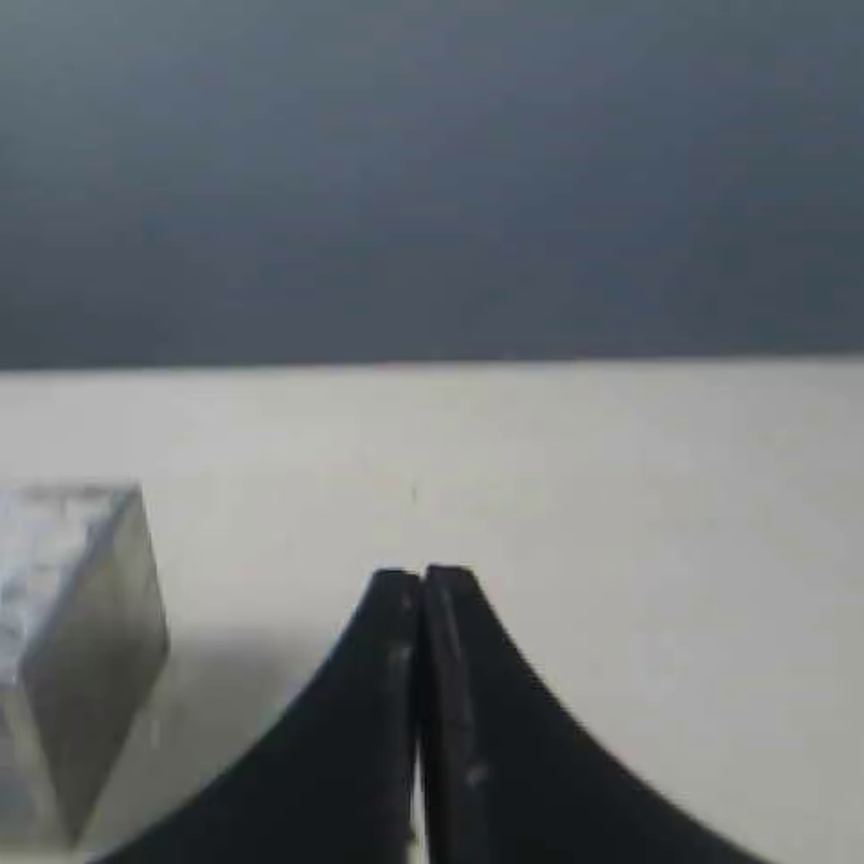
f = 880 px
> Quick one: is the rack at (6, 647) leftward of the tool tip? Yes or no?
Yes.
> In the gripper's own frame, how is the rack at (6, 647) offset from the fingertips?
14.0cm to the left, 11.4cm down and 15.4cm forward.
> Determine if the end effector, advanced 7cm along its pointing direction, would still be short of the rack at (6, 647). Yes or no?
Yes.
